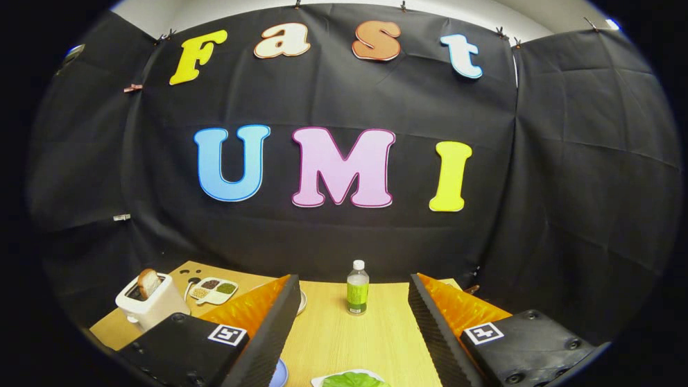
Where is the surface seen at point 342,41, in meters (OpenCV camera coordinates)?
(-0.018, -0.727, 0.752)

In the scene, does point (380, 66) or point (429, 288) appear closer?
point (429, 288)

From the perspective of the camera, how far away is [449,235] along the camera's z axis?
2.783 feet

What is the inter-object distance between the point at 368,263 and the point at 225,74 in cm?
108.3

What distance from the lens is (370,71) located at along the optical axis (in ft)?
2.511

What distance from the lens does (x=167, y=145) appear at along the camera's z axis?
0.775 m

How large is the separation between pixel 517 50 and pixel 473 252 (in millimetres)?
1253

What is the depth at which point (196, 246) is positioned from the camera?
2.831 ft

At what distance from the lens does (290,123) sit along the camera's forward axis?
30.26 inches

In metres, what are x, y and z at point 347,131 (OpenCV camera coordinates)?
(0.009, -0.251, 0.775)

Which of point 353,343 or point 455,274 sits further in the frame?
point 455,274

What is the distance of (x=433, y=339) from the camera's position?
0.265ft

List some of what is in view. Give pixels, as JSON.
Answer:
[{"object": "blue plate", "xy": [277, 376]}]

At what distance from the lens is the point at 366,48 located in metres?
0.770

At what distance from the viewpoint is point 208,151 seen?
0.780 m

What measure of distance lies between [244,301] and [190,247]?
1.037 metres

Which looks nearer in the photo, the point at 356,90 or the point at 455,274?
the point at 356,90

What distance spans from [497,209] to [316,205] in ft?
2.586
